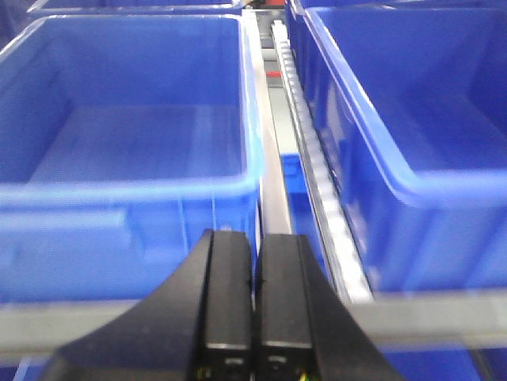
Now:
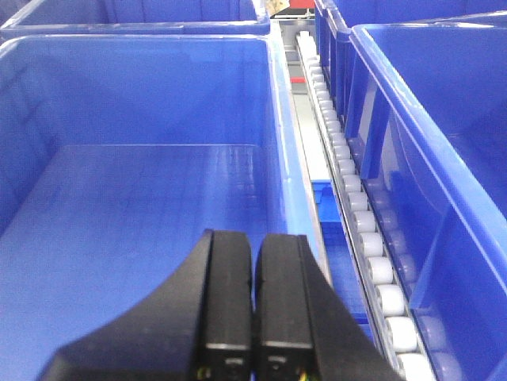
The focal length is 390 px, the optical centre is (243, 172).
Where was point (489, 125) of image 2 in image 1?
[420, 89]
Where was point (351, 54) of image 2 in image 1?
[306, 31]
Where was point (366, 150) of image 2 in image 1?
[316, 104]
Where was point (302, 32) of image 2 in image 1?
[276, 21]
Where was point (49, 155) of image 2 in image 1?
[67, 113]
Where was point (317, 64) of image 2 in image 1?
[287, 47]
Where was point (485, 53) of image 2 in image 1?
[411, 30]
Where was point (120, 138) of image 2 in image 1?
[123, 101]
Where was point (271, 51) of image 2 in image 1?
[241, 27]
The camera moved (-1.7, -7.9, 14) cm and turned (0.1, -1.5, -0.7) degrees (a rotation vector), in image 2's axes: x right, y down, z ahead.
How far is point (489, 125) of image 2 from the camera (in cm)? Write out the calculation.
Same point in image 1: (420, 89)
Lens distortion: small
Without the rotation = (420, 89) rotated by (-0.1, 1.5, 0.7) degrees = (433, 91)
Parallax in x = 433 - 489 = -56 px
Pixels from centre = 433 - 243 = 190 px
Depth = (focal length · move right - pixels from centre · move ahead) / parallax = (390 · (-1.7) - 190 · 14) / (-56) = (-663 - 2660) / (-56) = -3323 / (-56) = 59.3 cm
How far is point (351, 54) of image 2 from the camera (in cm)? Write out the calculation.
Same point in image 1: (306, 31)
Lens distortion: small
Without the rotation = (306, 31) rotated by (-0.1, 1.5, 0.7) degrees = (318, 32)
Parallax in x = 318 - 351 = -33 px
Pixels from centre = 318 - 243 = 75 px
Depth = (focal length · move right - pixels from centre · move ahead) / parallax = (390 · (-1.7) - 75 · 14) / (-33) = (-663 - 1050) / (-33) = -1713 / (-33) = 51.9 cm
